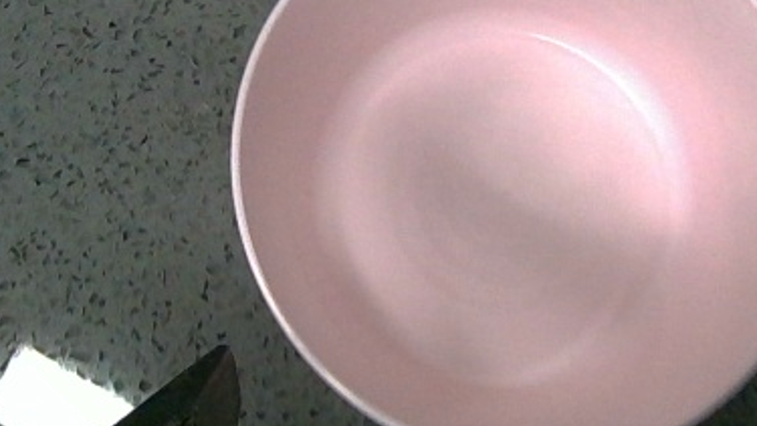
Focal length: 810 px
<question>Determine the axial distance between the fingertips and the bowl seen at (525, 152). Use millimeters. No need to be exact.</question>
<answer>approx. 108 mm</answer>
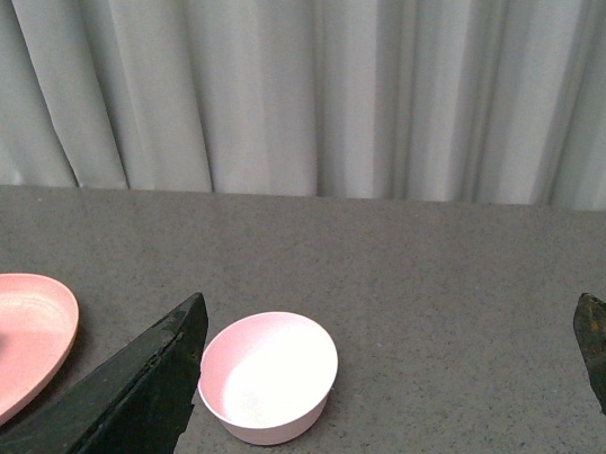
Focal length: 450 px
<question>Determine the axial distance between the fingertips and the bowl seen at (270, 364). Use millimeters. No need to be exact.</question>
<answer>approx. 231 mm</answer>
